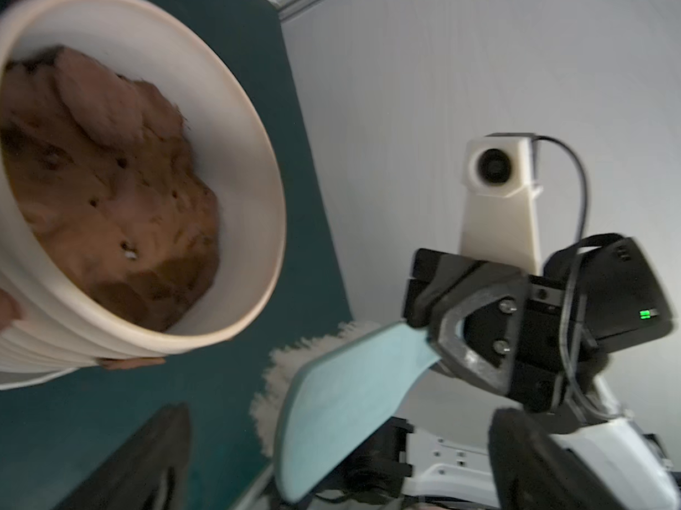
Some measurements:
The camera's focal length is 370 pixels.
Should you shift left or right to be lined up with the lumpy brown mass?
Left.
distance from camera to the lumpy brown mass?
0.23 m.
